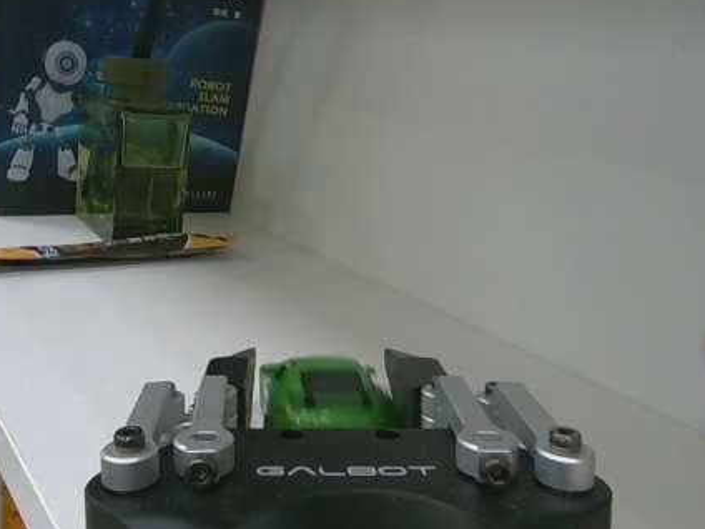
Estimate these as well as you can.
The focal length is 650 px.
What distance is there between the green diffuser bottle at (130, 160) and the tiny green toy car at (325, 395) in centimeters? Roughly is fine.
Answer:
23 cm
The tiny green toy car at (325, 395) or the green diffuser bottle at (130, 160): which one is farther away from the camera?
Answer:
the green diffuser bottle
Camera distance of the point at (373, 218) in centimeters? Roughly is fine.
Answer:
41 cm
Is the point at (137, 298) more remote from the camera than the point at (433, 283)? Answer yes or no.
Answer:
no
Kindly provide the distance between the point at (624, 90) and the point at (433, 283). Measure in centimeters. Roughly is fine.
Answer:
14 cm
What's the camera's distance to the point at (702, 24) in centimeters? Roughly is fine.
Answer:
26 cm
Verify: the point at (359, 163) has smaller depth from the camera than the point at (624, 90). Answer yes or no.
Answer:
no
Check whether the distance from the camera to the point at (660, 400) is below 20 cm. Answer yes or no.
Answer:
no
